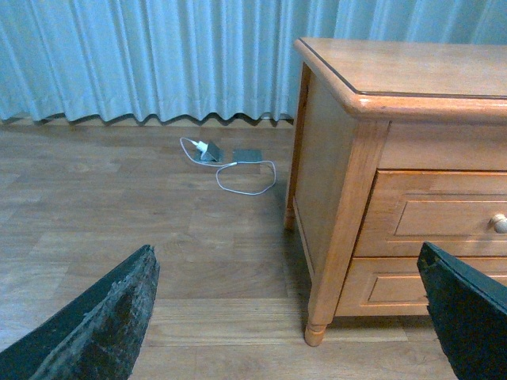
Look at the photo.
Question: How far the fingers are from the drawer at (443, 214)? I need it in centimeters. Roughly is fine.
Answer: 42 cm

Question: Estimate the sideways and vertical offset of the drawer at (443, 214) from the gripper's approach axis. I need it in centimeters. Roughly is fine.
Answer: right 25 cm and down 17 cm

